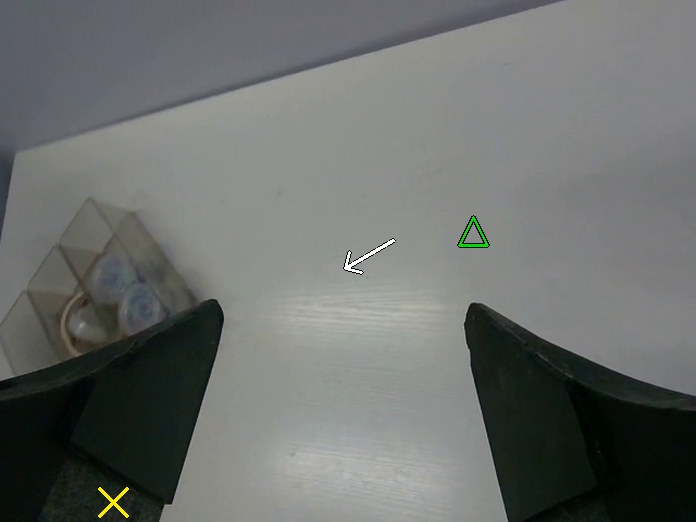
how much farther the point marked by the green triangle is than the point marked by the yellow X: 292 mm
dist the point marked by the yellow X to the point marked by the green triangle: 338 mm
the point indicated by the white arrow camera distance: 427 mm
